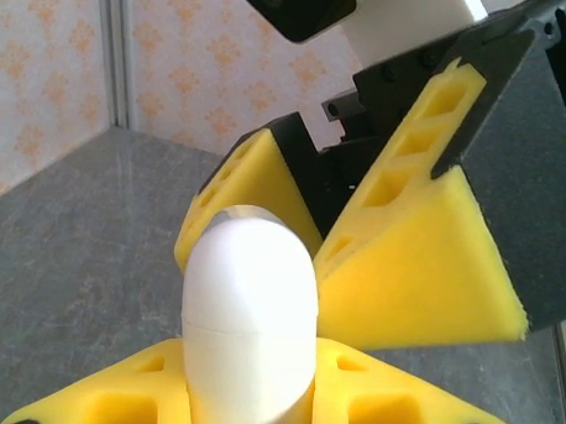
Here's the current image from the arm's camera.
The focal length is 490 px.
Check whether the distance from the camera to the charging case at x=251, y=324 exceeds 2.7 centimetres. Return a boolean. true
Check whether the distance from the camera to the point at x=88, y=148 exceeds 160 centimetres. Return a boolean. false
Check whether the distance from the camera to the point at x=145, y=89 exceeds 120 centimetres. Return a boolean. false
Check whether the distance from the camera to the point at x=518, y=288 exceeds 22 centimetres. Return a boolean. false
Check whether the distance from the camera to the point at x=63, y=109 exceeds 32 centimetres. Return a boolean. true
